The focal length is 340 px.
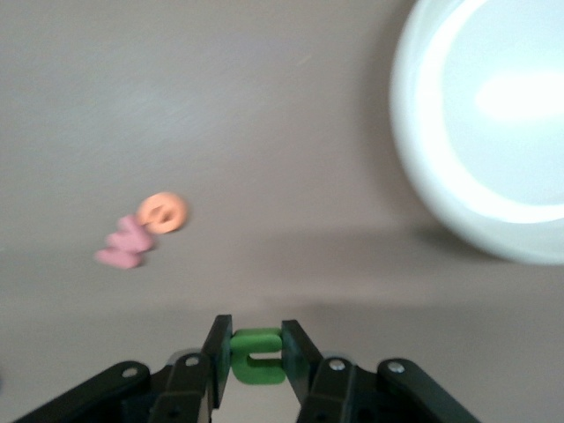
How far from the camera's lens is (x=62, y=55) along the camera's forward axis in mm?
217

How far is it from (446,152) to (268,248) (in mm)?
127

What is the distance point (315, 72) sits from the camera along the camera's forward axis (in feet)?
0.70

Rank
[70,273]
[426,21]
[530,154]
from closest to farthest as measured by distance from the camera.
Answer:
[426,21] → [530,154] → [70,273]

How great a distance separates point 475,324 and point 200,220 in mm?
196

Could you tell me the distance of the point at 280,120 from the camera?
21.7cm

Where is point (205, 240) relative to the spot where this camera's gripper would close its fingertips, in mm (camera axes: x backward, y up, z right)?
(-63, 42, -41)

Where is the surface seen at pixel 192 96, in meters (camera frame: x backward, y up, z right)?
(-0.217, 0.074, -0.059)

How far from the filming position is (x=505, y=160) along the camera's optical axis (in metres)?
0.21

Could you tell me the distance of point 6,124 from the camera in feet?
0.73

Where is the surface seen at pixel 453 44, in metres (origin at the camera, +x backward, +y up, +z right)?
(-0.201, 0.100, 0.101)

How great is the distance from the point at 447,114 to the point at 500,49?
4.9 cm

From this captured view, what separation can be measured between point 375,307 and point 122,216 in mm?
180

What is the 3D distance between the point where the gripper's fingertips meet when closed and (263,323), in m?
0.07

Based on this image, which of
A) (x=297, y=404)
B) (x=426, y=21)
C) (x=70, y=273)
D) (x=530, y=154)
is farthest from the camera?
(x=70, y=273)

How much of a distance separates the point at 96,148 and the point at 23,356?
0.515ft

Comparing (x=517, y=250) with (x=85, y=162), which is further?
(x=85, y=162)

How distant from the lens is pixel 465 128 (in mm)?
209

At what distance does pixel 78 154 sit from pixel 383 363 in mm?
220

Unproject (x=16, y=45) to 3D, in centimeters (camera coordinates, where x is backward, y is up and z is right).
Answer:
(-21.7, 10.7, -17.2)

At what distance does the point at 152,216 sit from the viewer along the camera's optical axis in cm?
21.9

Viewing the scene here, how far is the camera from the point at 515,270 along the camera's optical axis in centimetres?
22.2

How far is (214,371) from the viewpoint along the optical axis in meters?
0.12

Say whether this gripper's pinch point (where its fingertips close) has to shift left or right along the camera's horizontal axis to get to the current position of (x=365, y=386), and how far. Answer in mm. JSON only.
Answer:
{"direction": "right", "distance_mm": 36}

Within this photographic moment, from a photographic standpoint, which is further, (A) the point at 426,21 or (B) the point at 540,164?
(B) the point at 540,164

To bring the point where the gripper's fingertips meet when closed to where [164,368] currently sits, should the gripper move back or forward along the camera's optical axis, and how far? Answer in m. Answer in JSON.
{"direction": "back", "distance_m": 0.042}
